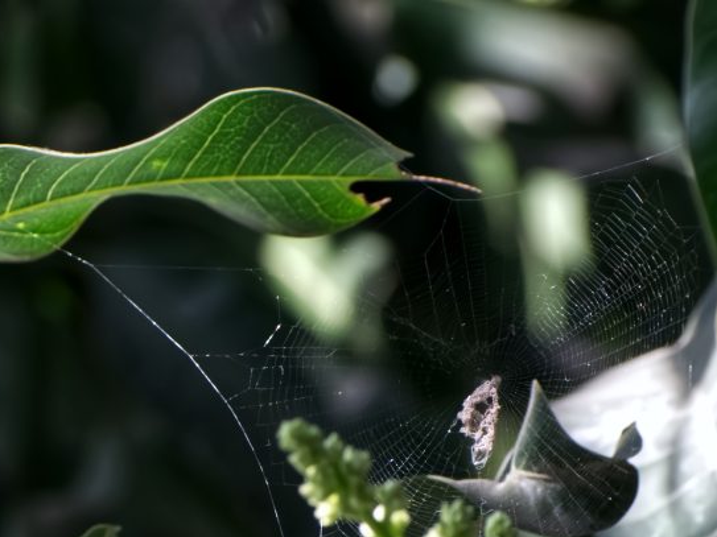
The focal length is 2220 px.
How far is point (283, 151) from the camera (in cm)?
47.5
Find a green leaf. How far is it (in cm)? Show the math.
Pixel: (555, 479)
Opposite edges: (420, 479), (637, 479)
Size in the image = 637 - 420 = 217 px
Actual size ~ 4.8 cm
Distance from the camera = focal length * actual size / size in the image = 2220 * 4.8 / 217 = 49.1 cm
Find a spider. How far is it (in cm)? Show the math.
Pixel: (481, 420)
Opposite edges: (476, 466), (487, 379)
Size in the image = sqrt((487 - 476)**2 + (466 - 379)**2) = 88 px
Actual size ~ 2.3 cm
Distance from the camera = focal length * actual size / size in the image = 2220 * 2.3 / 88 = 58.0 cm
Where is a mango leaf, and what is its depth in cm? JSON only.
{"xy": [699, 491], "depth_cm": 56.7}
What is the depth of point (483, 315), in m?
0.611
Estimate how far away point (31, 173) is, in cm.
46.9
